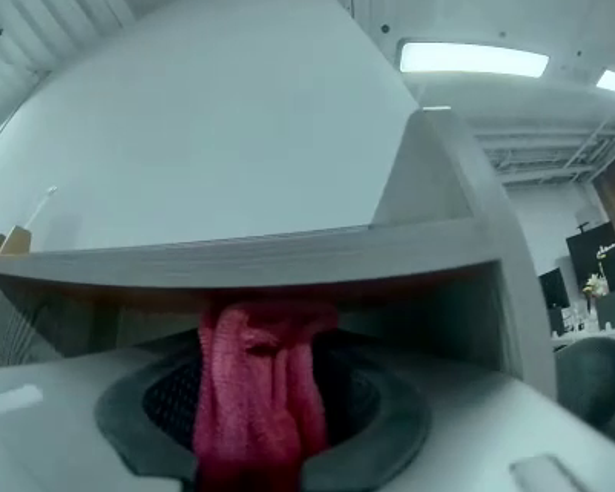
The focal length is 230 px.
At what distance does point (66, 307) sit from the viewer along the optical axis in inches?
4.98

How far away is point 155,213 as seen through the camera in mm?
227

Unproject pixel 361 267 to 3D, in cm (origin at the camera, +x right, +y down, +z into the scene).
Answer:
(1.4, 0.6, 6.2)

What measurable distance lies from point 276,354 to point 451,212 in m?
0.085

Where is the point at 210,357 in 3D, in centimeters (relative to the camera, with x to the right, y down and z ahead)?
(-3.6, 4.5, 8.3)

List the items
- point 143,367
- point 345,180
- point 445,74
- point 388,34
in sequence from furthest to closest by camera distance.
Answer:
point 445,74 > point 388,34 > point 345,180 > point 143,367

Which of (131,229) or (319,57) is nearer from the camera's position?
(131,229)

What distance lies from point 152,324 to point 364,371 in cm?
19.3

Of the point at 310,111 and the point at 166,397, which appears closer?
the point at 166,397

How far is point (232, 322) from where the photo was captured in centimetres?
9.0

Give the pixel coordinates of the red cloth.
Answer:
(256,425)

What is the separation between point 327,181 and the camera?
223mm

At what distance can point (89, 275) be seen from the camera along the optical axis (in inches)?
2.57

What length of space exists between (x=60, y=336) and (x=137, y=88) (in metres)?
0.517

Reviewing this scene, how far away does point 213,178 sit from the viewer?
23.7 centimetres

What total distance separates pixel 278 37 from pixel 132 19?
1.283 metres

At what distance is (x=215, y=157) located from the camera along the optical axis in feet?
0.813

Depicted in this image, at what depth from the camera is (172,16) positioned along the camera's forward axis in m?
0.568
